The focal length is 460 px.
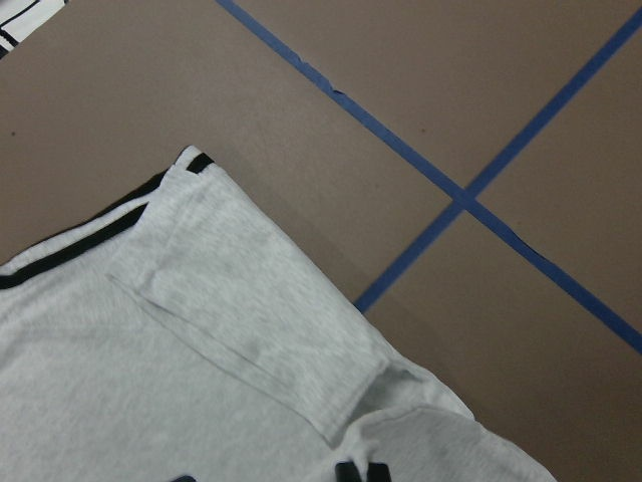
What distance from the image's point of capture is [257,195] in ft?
1.147

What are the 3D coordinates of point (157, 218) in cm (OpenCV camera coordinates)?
(-12.0, -1.5, 34.0)

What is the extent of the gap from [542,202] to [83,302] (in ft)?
1.091

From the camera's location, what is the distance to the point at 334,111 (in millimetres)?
362

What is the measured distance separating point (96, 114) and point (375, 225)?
10.26 inches

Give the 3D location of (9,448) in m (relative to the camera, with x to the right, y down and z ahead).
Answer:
(-0.215, 0.143, 0.316)

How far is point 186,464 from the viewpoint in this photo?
0.295 metres

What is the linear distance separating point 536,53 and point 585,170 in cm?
10.1

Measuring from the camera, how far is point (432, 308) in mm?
303

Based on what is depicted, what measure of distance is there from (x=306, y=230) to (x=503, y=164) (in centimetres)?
14.6

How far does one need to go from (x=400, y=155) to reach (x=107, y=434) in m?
0.279

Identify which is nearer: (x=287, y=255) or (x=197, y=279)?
(x=287, y=255)

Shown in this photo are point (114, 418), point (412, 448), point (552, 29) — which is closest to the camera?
point (412, 448)

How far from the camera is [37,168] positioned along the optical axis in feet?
1.279

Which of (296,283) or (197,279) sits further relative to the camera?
(197,279)

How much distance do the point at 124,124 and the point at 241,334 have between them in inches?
8.48

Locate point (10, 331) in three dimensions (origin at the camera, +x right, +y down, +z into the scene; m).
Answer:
(-0.231, 0.069, 0.343)

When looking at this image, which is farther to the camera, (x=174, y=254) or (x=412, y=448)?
(x=174, y=254)

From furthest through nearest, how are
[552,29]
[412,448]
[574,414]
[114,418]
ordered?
[552,29], [114,418], [574,414], [412,448]

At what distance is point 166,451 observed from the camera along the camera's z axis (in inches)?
11.79

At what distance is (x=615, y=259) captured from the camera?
0.295m

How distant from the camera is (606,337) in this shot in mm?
282

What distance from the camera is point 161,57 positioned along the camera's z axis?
16.01 inches
